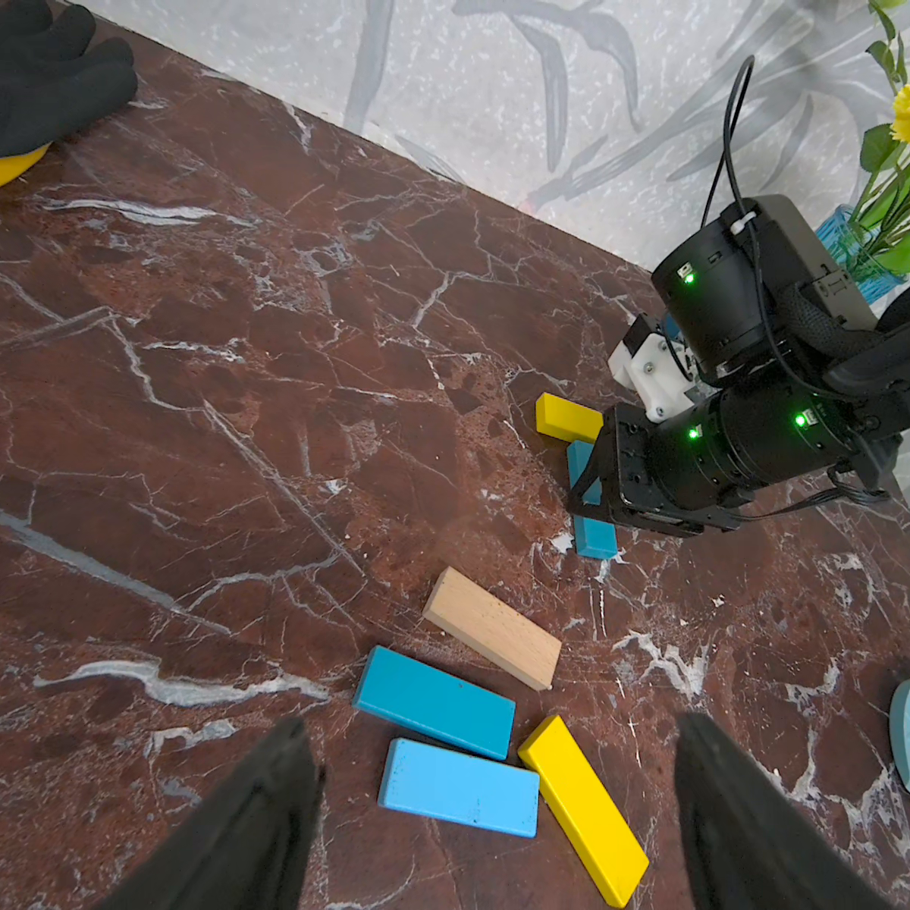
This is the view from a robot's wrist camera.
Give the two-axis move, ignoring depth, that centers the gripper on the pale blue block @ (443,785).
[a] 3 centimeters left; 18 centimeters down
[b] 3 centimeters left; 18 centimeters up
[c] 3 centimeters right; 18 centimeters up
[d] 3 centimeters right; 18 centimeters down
a
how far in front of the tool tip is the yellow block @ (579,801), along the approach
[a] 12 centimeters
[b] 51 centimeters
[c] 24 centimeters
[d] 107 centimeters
a
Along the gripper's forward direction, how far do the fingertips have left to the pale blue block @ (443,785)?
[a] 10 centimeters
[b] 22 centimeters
a
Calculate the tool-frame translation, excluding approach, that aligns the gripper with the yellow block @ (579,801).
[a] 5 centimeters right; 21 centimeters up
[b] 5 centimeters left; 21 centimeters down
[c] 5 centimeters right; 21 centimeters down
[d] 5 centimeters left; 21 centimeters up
c
